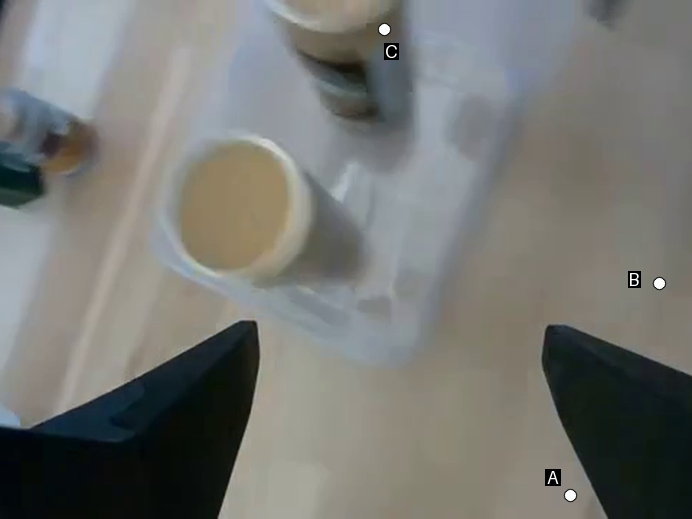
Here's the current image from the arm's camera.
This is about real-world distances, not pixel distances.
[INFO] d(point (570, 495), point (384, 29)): 10.0 in
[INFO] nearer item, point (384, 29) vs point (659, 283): point (384, 29)
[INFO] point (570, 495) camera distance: 9.9 in
